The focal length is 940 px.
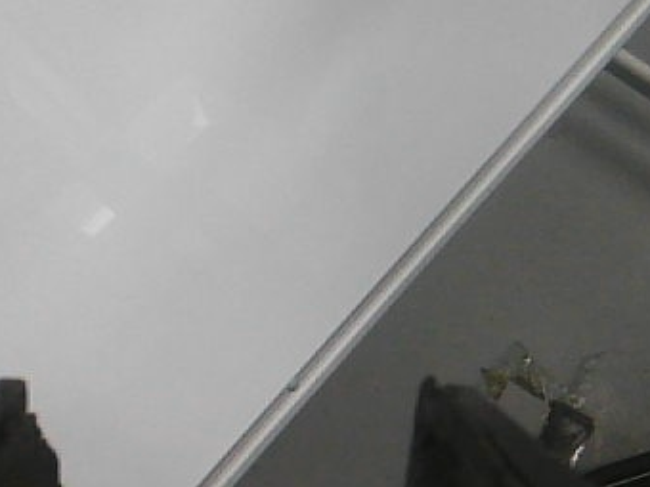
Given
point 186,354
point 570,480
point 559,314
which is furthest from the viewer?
point 559,314

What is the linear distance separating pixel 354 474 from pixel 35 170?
728 mm

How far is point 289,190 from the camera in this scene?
1.190ft

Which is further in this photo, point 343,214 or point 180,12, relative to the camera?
point 343,214

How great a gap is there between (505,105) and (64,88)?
19.8 cm

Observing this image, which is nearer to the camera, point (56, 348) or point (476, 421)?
point (476, 421)

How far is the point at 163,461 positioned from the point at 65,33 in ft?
0.556

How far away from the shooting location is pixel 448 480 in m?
0.101

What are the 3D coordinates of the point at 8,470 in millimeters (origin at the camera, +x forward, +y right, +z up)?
(92, -31, -23)

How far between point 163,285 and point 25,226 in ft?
0.182

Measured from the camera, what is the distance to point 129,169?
0.328 m

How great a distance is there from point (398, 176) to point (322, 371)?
9.0 cm

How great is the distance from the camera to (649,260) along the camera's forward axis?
3.611ft

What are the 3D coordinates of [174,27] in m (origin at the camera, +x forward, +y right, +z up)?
(0.318, -0.051, 0.074)

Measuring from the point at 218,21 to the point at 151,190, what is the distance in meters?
0.064

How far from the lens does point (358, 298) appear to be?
41.0cm

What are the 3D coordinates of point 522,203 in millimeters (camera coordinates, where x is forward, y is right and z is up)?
(1099, 223, 46)

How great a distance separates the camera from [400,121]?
15.27 inches

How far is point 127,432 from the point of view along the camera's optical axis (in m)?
0.352

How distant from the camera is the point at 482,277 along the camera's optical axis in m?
1.065

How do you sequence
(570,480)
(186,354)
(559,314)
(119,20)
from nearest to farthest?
(570,480), (119,20), (186,354), (559,314)

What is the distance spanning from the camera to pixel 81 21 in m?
0.305

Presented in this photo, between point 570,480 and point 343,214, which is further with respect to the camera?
point 343,214
